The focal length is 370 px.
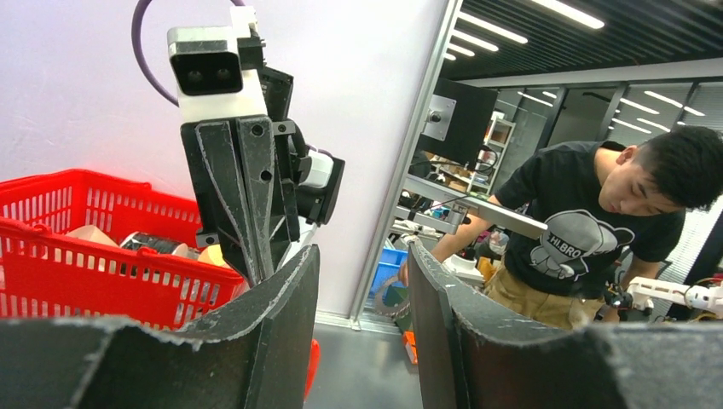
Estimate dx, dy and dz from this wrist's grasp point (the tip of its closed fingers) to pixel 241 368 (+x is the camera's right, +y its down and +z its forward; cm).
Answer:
(-1.8, 0.7, -9.2)

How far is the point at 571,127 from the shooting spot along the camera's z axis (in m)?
5.04

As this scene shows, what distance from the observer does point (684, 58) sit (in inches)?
144.03

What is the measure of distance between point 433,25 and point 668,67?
438.2 cm

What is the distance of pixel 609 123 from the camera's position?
4479 millimetres

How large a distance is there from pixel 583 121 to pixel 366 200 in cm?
506.5

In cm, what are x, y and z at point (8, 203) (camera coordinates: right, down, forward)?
(-62.2, -0.4, 63.2)

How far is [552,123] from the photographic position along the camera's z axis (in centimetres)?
529.9

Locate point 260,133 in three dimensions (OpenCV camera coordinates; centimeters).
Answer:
(-7.4, -5.0, 25.6)

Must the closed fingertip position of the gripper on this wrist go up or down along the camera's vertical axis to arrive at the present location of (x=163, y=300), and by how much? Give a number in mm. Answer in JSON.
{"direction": "down", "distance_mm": 134}

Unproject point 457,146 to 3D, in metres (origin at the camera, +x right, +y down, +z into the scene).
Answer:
(0.250, -0.165, 1.024)

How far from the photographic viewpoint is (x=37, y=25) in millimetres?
717

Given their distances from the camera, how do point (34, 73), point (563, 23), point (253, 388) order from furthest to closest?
point (563, 23) → point (34, 73) → point (253, 388)

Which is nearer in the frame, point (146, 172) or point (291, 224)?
point (291, 224)

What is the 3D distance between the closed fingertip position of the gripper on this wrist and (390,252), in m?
1.13

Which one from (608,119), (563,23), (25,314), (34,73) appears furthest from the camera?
(608,119)

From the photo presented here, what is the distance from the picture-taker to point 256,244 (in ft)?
0.76

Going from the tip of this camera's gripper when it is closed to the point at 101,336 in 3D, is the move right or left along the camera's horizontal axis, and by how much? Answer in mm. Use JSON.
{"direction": "left", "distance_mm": 22}

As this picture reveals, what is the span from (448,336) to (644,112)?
5321 mm

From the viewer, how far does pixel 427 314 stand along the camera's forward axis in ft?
0.33

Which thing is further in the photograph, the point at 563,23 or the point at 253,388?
the point at 563,23

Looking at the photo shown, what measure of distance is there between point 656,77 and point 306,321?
16.779 ft

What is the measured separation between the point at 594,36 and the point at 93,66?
453.3 cm

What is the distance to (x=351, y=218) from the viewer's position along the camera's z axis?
0.94 meters

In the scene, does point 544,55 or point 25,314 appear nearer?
point 25,314

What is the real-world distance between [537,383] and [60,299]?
740mm

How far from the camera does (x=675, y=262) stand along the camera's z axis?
347.9 centimetres
